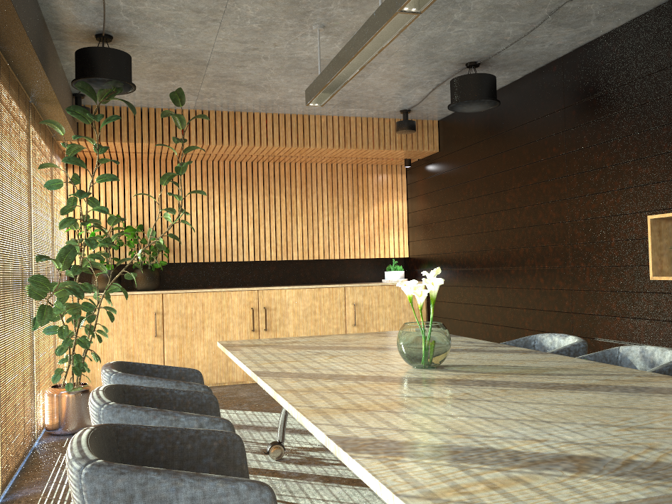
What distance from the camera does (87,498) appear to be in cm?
183

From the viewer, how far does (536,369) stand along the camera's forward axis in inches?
129

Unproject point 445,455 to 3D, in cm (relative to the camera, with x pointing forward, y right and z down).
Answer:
(182, 32, 59)

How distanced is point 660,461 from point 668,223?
3.67 meters

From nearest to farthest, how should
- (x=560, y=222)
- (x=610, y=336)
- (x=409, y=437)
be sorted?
(x=409, y=437) → (x=610, y=336) → (x=560, y=222)

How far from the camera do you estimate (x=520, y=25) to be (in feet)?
17.6

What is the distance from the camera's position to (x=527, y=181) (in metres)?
6.75

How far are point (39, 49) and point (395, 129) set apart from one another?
4951 mm

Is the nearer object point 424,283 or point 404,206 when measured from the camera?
point 424,283

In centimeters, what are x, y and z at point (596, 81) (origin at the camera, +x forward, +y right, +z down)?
(572, 234, -154)

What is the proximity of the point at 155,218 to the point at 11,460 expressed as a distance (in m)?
4.74

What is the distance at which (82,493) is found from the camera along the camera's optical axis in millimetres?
1829

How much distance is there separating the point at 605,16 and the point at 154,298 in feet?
19.3

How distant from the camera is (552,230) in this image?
636 cm

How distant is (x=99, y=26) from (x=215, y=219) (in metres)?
4.04

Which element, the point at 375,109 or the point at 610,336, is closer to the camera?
the point at 610,336

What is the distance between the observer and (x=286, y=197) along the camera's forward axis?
9.22m

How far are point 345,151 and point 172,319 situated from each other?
3168 millimetres

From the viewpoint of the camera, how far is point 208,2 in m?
4.70

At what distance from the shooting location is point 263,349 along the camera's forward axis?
4.44m

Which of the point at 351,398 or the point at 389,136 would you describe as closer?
the point at 351,398

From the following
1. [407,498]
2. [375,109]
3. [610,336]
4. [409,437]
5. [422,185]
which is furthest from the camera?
[422,185]

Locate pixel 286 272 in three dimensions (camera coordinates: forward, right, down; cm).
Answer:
(936, -74, 31)
